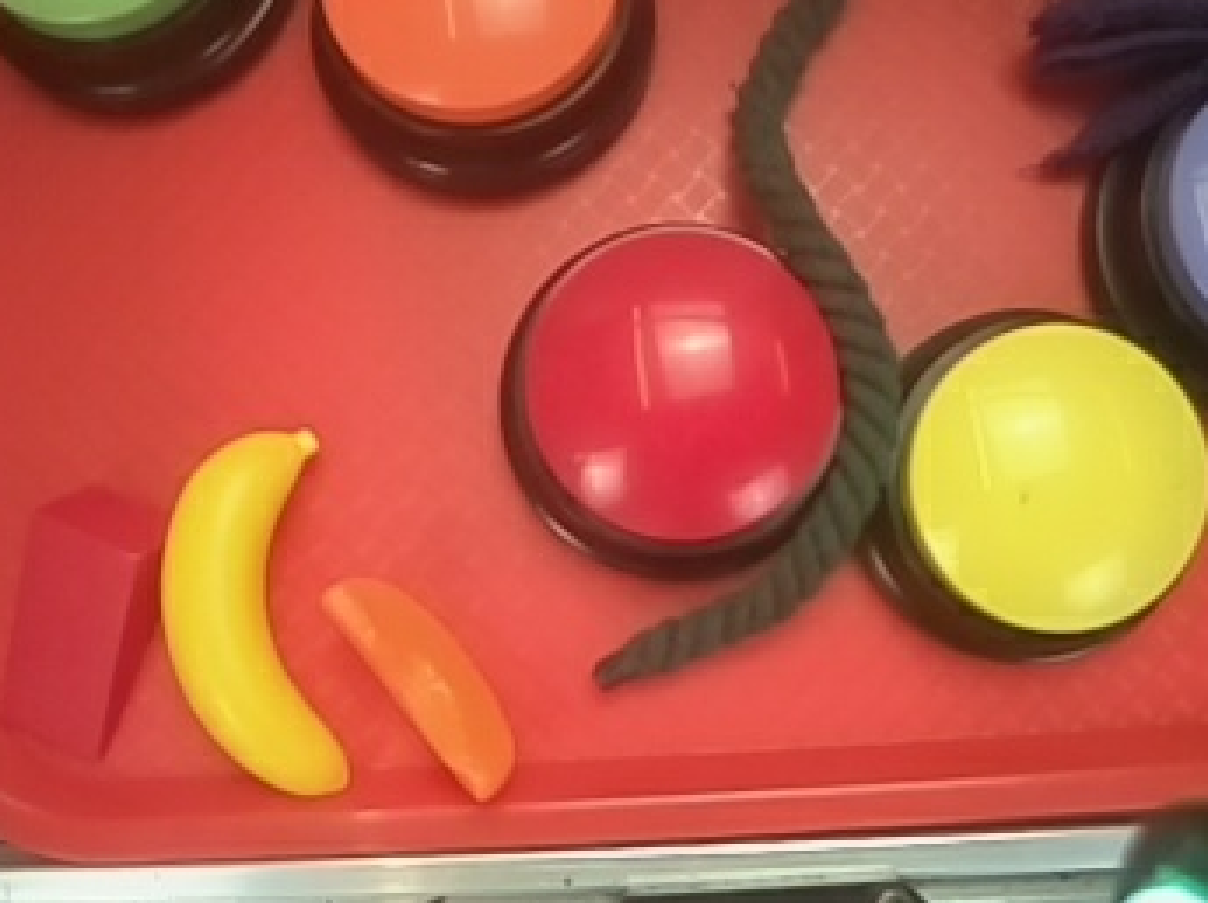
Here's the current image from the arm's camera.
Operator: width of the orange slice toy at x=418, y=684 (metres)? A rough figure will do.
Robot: 0.02 m
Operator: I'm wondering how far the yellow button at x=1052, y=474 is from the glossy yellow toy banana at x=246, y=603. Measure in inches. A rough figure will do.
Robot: 7 in
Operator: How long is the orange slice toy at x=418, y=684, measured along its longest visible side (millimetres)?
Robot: 60 mm
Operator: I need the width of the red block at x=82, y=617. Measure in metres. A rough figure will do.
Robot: 0.03 m
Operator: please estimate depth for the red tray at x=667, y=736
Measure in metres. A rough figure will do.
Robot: 0.29 m
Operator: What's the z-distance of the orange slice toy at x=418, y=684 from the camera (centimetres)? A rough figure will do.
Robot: 27 cm
